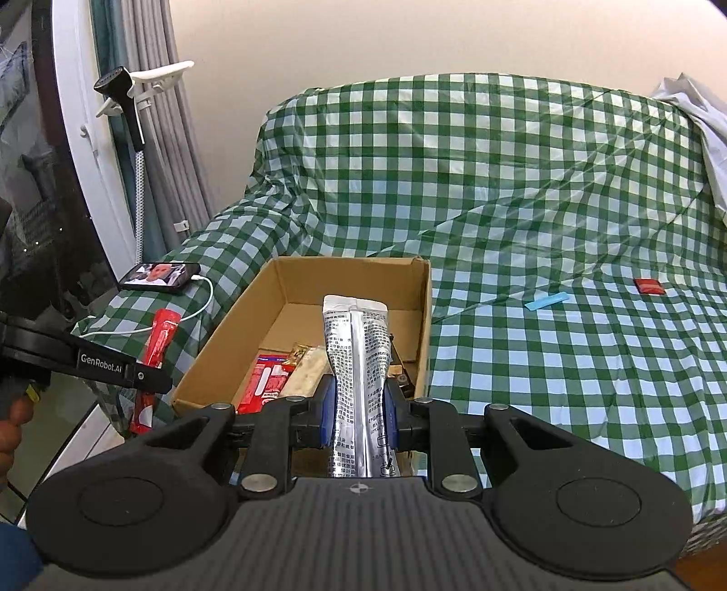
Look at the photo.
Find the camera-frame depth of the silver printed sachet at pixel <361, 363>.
136mm
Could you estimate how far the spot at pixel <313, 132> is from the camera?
753mm
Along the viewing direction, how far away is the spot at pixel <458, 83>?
628mm
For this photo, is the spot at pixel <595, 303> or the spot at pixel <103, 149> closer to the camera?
the spot at pixel <595, 303>
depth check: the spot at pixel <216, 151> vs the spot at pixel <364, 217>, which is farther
the spot at pixel <216, 151>
